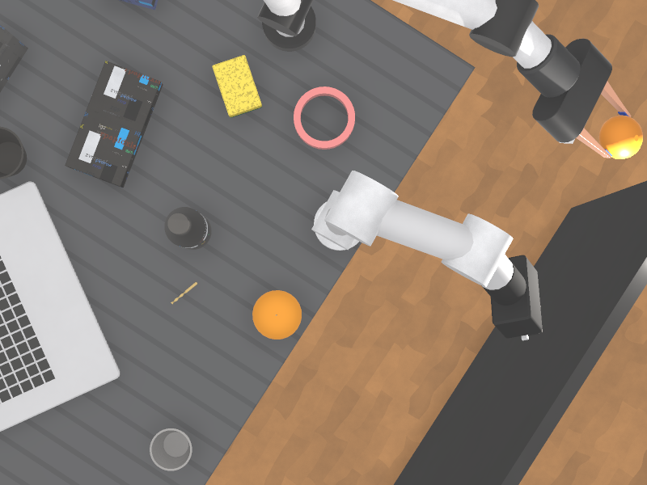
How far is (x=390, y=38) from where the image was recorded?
7.486 ft

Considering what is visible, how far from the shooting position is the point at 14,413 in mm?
2247

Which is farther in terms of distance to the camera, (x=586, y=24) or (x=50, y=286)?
(x=586, y=24)

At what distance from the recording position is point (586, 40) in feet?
6.207

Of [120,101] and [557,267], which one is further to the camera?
[557,267]

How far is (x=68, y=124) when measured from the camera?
227.6cm

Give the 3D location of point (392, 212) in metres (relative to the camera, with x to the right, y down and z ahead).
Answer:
(0.081, -0.036, 1.665)

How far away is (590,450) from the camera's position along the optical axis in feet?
9.995

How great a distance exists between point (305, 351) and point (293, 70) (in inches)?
36.51

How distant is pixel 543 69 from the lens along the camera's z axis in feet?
6.014

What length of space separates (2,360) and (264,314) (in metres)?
0.428

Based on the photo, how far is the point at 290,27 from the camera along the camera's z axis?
2098 mm

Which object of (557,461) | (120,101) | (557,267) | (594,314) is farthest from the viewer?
(557,461)

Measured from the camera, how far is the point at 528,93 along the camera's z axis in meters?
3.076

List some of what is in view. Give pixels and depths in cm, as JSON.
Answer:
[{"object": "cup", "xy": [171, 449], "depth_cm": 225.2}, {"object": "box", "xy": [114, 124], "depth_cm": 224.0}]

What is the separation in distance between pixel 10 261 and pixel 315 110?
540 millimetres

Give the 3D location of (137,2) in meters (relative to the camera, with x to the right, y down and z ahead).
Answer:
(-0.296, -0.381, 2.253)

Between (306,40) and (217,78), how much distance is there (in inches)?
6.03
